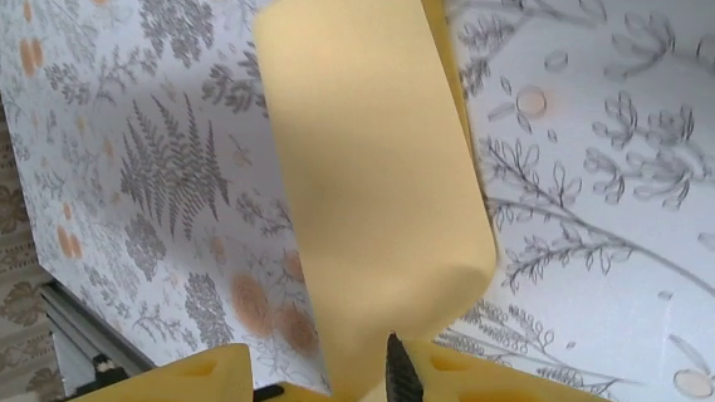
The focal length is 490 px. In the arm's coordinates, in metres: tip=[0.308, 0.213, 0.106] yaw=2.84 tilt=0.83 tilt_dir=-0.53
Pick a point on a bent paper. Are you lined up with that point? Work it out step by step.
Bent paper: pixel (363, 152)
Where the gripper would land if lowered straight down: (534, 231)
Error right in the picture: about -0.066 m
Error up in the picture: about 0.017 m
Picture right, in the arm's axes = (cos(yaw), sin(yaw)) = (cos(2.84), sin(2.84)) = (-0.955, 0.297)
Picture up, in the arm's axes = (-sin(yaw), cos(yaw)) = (-0.297, -0.955)
Move = error right * picture right + error up * picture up = -0.066 * (-0.955, 0.297) + 0.017 * (-0.297, -0.955) = (0.058, -0.036) m
Target = tip + move = (0.308, 0.213) + (0.058, -0.036) = (0.366, 0.177) m
Distance to move = sqrt(0.058^2 + (-0.036)^2) = 0.068 m
Lined up (within 0.02 m)? 0.068 >= 0.02, so no
